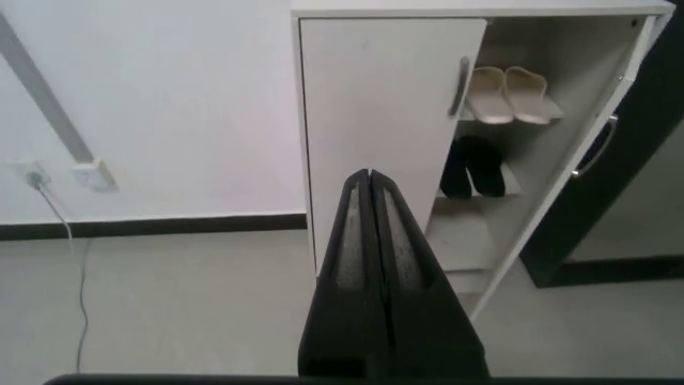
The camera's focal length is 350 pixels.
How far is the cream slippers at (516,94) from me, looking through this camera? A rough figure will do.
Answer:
Looks like 68 cm.
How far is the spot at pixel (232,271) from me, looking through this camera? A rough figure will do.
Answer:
Looks like 106 cm.
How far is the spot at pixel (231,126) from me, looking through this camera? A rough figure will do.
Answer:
Looks like 87 cm.
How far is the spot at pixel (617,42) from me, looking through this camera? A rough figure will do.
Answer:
Looks like 54 cm.
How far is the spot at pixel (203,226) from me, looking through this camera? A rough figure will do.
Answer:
Looks like 111 cm.
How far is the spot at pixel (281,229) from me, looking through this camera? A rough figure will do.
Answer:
Looks like 115 cm.
